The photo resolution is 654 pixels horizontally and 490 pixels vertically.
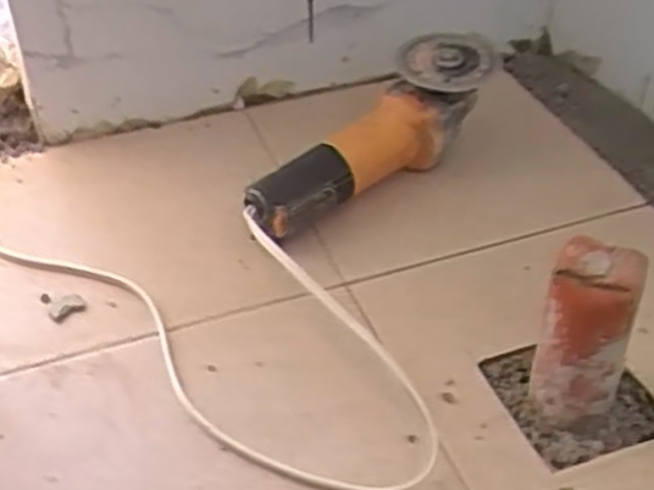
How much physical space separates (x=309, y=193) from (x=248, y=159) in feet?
0.492

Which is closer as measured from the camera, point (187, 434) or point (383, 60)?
point (187, 434)

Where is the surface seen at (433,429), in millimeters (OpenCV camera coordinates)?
(72, 126, 571)

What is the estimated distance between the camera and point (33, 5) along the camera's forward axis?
74.0 cm

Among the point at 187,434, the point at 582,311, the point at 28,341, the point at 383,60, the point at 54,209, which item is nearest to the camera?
the point at 582,311

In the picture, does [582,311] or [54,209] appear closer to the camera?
[582,311]

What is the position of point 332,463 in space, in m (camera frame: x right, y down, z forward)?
(0.004, 0.147, 0.562)

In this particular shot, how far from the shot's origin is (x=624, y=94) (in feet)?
2.825

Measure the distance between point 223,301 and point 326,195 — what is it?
5.15 inches

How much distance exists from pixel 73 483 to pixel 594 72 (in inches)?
25.94

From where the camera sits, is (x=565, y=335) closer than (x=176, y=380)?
Yes

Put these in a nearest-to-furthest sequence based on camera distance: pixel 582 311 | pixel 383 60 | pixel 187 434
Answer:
1. pixel 582 311
2. pixel 187 434
3. pixel 383 60

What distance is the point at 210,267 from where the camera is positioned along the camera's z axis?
0.695 meters

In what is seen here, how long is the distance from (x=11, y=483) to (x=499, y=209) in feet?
1.497

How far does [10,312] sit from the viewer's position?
0.658 metres

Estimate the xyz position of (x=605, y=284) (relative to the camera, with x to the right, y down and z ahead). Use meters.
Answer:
(0.168, 0.024, 0.509)

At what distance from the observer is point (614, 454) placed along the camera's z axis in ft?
1.837

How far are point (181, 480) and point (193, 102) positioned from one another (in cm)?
42.4

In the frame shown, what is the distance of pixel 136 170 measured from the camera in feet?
2.698

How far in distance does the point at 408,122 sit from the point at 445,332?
0.200m

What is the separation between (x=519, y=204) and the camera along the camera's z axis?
0.753 m

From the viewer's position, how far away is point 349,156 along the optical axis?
0.722 metres

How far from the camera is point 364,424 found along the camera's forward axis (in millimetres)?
579
